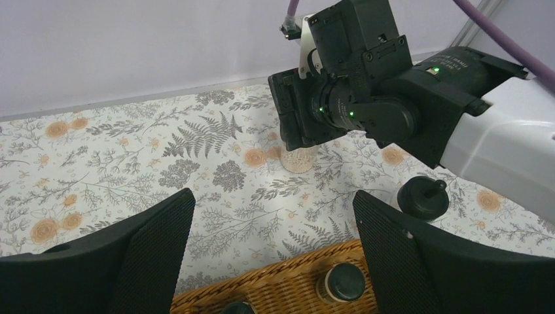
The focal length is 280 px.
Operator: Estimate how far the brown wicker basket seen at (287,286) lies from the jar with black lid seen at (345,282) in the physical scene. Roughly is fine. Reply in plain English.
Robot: I get 124 mm.
